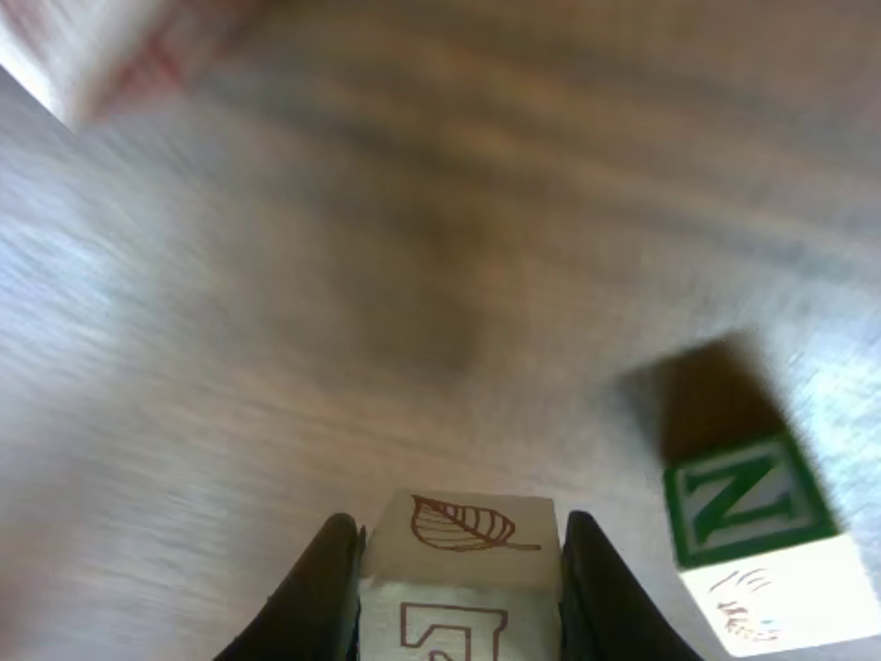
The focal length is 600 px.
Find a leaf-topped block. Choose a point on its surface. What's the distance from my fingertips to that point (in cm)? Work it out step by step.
Where the fingertips would meet: pixel (457, 546), depth: about 9.5 cm
Leaf-topped block: pixel (460, 567), depth: about 7.9 cm
Ahead = object depth - fingertip depth = 7.9 - 9.5 = -1.6 cm
Right of the fingertips: about 0.1 cm
Down from the fingertips: about -0.3 cm
Total distance = sqrt(ahead^2 + right^2 + down^2) = sqrt((-1.6)^2 + 0.1^2 + (-0.3)^2) = 1.6 cm
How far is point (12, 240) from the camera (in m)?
0.141
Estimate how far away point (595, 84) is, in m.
0.104
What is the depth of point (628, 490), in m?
0.148
